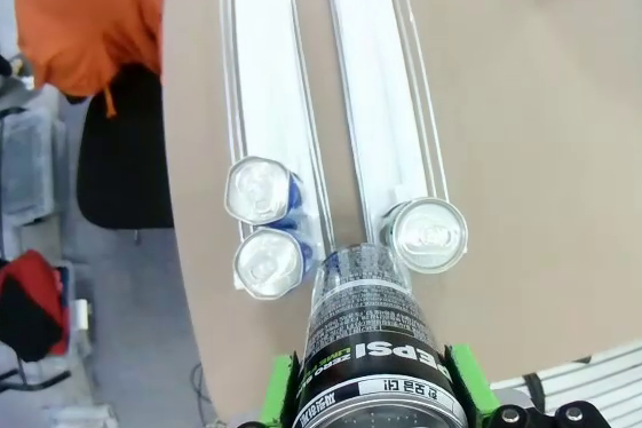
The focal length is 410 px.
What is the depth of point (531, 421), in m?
0.100
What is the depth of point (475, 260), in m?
0.441
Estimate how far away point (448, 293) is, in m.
0.441
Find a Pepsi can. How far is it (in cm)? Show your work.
Position in the image: (261, 190)
Opposite edges: (260, 224), (268, 159)
Size in the image = √((268 - 260)² + (224 - 159)²) = 65 px
Real size ≈ 4.7 cm
Depth = focal length × real size / size in the image = 410 × 4.7 / 65 = 29.6 cm
